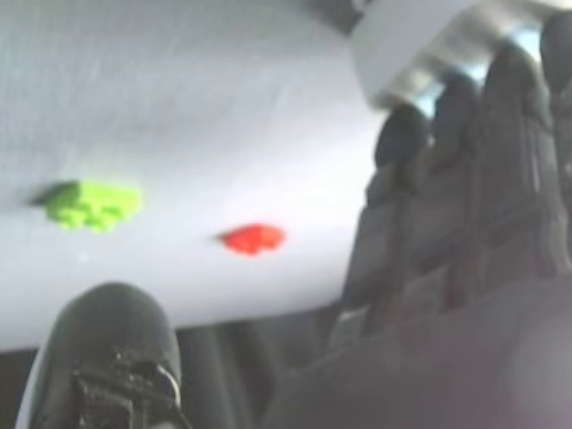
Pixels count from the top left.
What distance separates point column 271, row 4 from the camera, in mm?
~171 mm.
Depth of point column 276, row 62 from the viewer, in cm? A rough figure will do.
~20 cm.
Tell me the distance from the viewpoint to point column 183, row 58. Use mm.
~192 mm.
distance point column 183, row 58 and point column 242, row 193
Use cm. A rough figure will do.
~15 cm.
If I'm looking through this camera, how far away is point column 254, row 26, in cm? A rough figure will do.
~18 cm.
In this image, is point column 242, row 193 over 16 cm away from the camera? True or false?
True.
